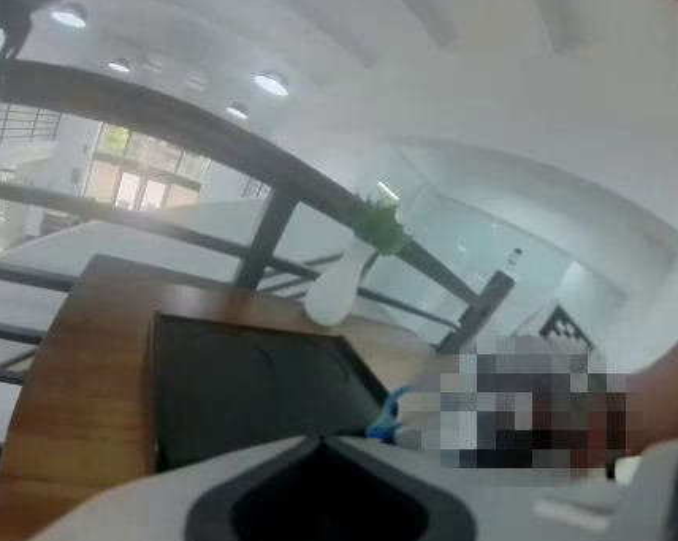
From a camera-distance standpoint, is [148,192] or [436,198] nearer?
[436,198]

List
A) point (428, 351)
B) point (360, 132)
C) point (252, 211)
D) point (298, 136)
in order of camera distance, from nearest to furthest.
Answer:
point (428, 351)
point (252, 211)
point (360, 132)
point (298, 136)

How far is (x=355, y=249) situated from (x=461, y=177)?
14.444 ft

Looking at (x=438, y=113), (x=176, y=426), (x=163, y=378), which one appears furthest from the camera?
(x=438, y=113)

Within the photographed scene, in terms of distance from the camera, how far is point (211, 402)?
0.446 ft

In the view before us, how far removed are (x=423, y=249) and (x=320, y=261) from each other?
183.9 centimetres

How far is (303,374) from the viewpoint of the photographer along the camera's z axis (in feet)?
0.732

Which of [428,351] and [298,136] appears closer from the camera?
[428,351]

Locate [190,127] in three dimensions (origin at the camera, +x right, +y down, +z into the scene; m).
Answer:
(-0.246, -0.262, 0.356)

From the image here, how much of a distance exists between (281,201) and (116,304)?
380 mm

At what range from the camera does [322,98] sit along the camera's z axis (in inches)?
180.62

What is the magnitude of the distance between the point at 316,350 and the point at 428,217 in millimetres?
4586

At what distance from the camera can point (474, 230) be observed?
12.277ft

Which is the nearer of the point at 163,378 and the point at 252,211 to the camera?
the point at 163,378

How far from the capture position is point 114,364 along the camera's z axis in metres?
0.165

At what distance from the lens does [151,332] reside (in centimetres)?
15.0

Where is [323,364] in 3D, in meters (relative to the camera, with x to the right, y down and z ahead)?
(-0.016, 0.108, 0.259)

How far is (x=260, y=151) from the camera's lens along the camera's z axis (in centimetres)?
44.0

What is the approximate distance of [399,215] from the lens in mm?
4288

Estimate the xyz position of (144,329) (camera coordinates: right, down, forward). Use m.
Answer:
(-0.233, 0.062, 0.228)

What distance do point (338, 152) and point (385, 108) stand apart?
3.329ft

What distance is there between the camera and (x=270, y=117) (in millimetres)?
5763

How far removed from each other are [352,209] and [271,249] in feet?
0.704
